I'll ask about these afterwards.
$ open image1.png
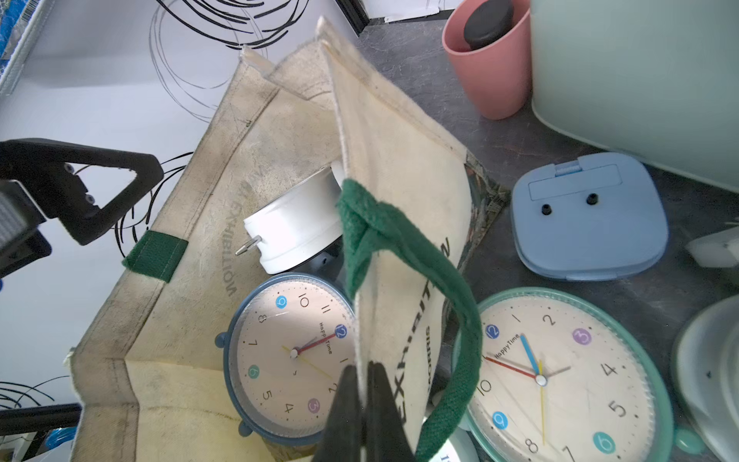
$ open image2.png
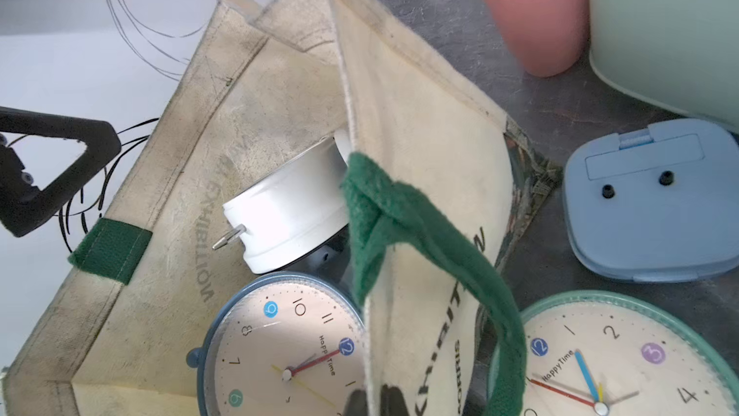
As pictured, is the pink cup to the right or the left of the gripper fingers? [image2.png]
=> right
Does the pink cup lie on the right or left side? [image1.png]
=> right
